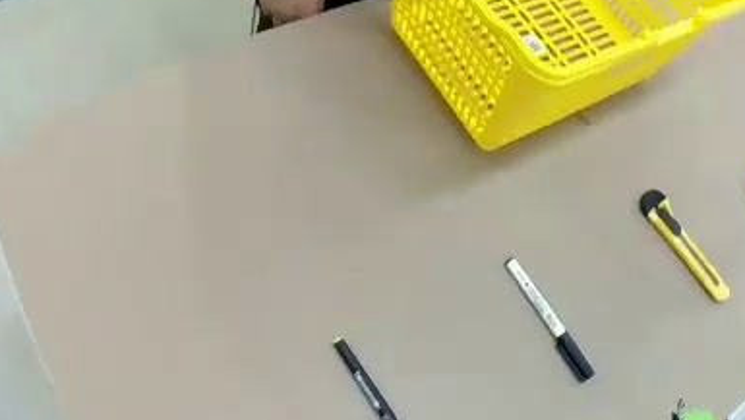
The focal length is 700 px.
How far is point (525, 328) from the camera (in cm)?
65.2
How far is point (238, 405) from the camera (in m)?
0.556
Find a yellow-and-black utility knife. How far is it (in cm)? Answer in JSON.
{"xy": [655, 208], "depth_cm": 73.8}
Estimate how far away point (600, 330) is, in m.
0.671
